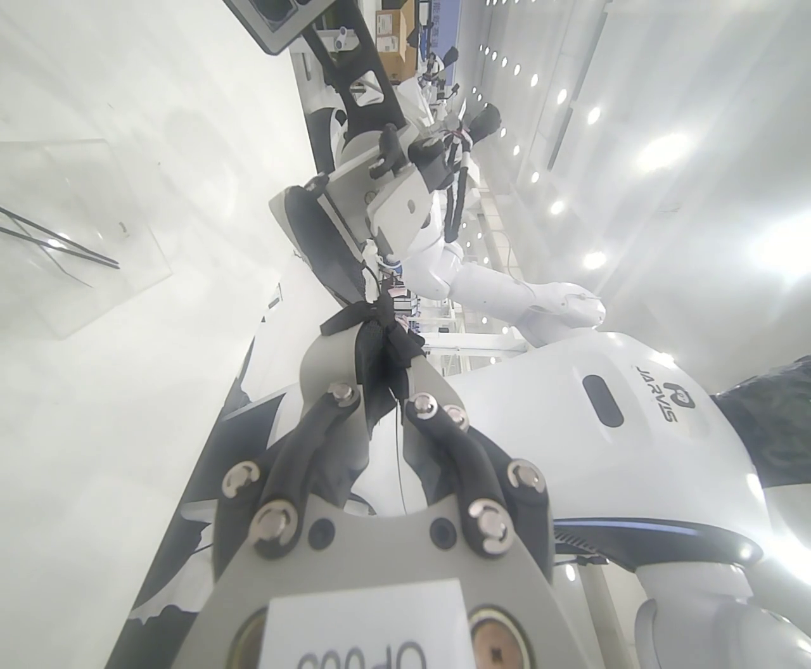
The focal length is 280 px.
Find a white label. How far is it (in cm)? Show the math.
Location: (415, 626)
Endpoints: (266, 624), (467, 624)
Size in the image = 467 − 266 = 201 px
Real size ≈ 3.3 cm
Distance from the camera = focal length × real size / size in the image = 280 × 3.3 / 201 = 4.6 cm
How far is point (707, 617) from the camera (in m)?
0.278
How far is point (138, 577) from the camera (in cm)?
24.6
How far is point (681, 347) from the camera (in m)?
3.569
